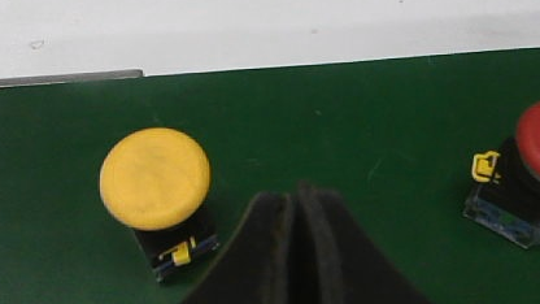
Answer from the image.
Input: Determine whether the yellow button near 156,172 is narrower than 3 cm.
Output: No
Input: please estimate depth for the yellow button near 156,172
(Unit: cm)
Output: 23.7
